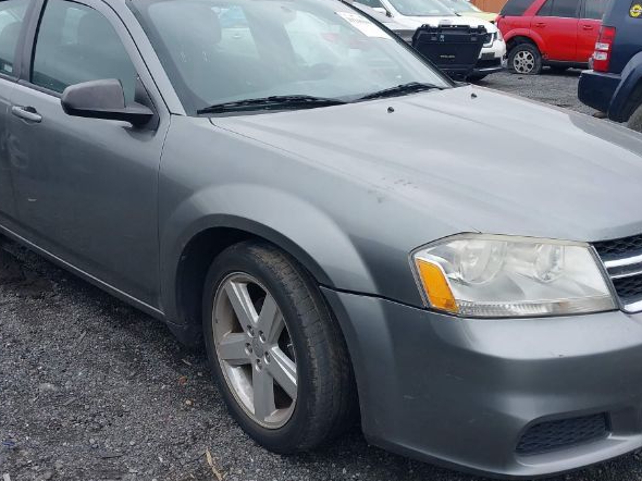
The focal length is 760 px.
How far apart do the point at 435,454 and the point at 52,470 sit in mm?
1315

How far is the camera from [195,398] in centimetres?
306

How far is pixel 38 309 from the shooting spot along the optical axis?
12.6 ft

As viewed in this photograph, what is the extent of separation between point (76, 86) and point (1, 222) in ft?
4.66

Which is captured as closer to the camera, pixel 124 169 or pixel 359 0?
pixel 124 169

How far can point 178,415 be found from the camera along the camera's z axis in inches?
116

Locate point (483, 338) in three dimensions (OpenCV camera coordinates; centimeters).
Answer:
(43, 26, 204)

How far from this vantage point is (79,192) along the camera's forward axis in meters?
3.15

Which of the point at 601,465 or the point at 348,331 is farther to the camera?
the point at 601,465

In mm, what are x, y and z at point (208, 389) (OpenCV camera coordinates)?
(-465, 612, 3133)

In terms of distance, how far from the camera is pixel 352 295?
220cm

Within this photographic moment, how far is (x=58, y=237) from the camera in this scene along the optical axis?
342 centimetres

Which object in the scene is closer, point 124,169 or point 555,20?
point 124,169

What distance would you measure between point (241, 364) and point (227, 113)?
36.5 inches

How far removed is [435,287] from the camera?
2.08 metres

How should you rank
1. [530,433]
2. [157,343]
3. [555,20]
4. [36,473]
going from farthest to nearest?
[555,20] → [157,343] → [36,473] → [530,433]

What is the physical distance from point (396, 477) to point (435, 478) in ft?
0.43

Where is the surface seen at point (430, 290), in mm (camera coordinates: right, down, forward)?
(299, 135, 2083)

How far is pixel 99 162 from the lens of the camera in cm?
302

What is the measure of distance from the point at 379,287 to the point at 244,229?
55 centimetres

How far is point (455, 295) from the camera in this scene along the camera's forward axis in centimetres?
207

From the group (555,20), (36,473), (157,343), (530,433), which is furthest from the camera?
(555,20)

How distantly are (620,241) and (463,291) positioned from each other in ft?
1.74
